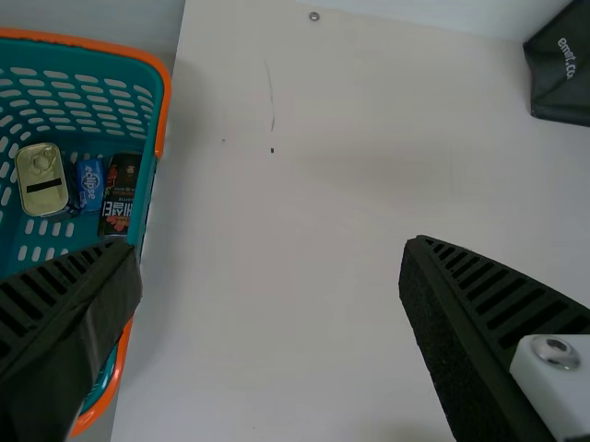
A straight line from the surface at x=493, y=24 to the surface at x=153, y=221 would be 531 mm long.
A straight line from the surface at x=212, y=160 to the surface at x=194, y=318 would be 176 mm long.
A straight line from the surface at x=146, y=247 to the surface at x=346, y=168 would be 246 mm long.
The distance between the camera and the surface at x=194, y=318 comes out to 370 mm.
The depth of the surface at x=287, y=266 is 397 mm.
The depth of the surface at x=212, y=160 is 417 mm.
